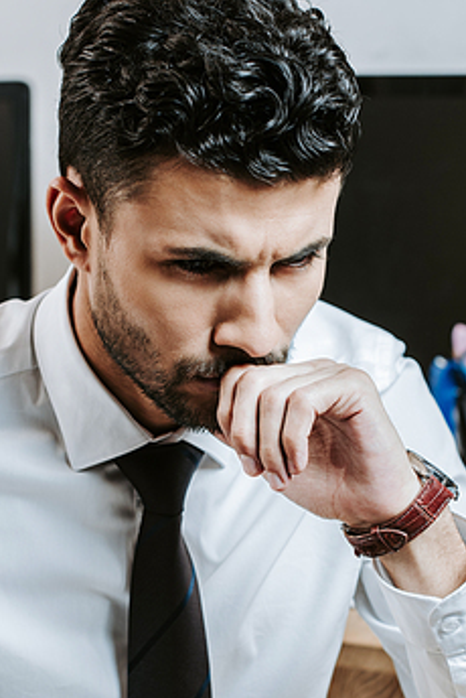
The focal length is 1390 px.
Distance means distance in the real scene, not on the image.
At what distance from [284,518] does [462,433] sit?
625mm

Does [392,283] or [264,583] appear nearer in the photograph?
[264,583]

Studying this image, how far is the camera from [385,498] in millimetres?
1020

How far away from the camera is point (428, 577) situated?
1.01 m

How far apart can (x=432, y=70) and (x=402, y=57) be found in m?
0.05

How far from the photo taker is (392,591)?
3.30ft

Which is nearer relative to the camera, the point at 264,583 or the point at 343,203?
the point at 264,583

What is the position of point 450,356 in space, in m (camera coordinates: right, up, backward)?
(0.28, -0.01, -1.81)

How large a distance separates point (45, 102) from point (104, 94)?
48.0 inches

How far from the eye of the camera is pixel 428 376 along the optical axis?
1.81 metres

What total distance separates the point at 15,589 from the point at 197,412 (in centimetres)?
20

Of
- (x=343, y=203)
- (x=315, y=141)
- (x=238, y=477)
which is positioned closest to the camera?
(x=315, y=141)

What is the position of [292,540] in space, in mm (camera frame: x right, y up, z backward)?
(50, -161, -1165)

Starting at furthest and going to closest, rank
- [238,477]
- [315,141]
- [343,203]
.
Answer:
1. [343,203]
2. [238,477]
3. [315,141]

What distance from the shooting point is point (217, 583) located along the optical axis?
3.70ft

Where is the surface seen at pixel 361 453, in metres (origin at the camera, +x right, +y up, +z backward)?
(0.09, -0.08, -1.02)

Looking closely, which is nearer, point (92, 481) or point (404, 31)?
point (92, 481)

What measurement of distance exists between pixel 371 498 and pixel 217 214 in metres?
0.24

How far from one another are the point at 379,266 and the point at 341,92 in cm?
84

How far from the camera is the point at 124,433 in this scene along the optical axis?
1.06 metres

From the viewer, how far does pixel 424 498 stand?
3.39 ft

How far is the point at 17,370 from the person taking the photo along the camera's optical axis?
1.09 meters

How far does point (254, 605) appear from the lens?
114 centimetres
